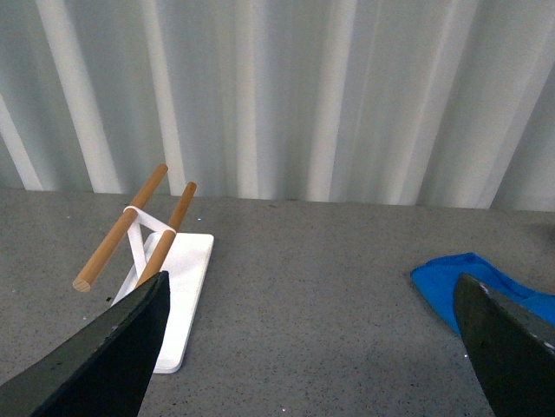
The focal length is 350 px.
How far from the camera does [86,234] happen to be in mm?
579

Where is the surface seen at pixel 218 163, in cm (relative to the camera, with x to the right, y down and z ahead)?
(-11.7, -9.9, 68.6)

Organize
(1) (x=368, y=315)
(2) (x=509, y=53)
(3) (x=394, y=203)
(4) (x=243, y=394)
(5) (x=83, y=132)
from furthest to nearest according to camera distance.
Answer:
(3) (x=394, y=203)
(5) (x=83, y=132)
(2) (x=509, y=53)
(1) (x=368, y=315)
(4) (x=243, y=394)

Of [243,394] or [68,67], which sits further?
[68,67]

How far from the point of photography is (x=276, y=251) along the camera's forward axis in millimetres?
561

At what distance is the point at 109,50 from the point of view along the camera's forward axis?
568mm

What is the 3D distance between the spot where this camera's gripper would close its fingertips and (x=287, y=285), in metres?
0.401

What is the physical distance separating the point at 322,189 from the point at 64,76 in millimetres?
489

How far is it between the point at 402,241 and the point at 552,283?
224 mm

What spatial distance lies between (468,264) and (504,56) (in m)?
0.342

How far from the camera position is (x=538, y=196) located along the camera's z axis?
27.88 inches

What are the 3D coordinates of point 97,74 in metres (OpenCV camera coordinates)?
(-0.301, -0.233, 0.576)

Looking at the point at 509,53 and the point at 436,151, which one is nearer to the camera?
the point at 509,53

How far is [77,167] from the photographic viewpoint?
692 mm

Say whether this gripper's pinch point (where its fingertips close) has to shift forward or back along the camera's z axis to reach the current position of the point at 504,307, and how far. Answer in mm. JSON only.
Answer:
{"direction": "back", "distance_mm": 20}

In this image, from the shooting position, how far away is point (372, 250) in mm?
575

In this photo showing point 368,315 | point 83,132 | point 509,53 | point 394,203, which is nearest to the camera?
point 368,315

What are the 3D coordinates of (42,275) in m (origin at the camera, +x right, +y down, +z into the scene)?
(-0.335, 0.089, 0.491)

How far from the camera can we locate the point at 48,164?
67.7cm

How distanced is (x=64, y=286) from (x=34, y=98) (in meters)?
0.362

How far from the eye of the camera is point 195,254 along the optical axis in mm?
542

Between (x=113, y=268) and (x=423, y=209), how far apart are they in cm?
58.0

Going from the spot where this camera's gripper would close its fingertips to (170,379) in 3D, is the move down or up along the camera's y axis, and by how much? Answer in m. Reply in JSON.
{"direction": "down", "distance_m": 0.155}

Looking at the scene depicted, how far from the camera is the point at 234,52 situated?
561mm

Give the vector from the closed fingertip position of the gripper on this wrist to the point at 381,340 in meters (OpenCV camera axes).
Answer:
(0.118, 0.133, 0.320)

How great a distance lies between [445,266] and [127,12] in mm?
622

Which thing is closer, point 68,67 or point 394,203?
point 68,67
